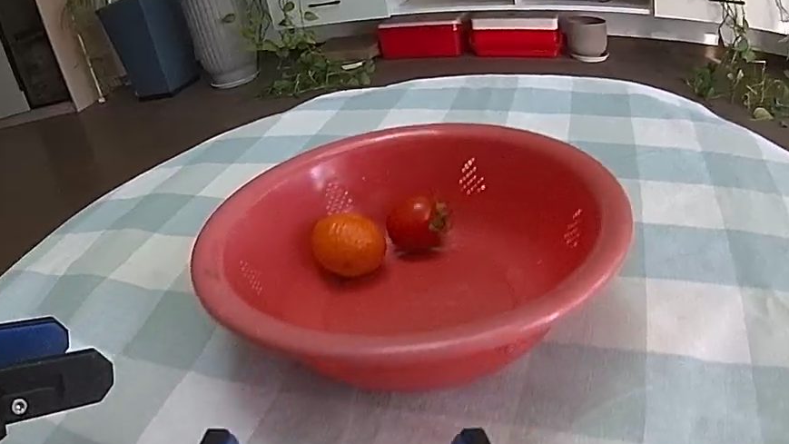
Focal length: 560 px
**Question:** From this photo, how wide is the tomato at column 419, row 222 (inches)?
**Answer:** 1.4 inches

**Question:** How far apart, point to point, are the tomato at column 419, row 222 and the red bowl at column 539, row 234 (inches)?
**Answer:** 2.6 inches

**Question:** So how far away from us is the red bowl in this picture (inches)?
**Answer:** 10.9 inches

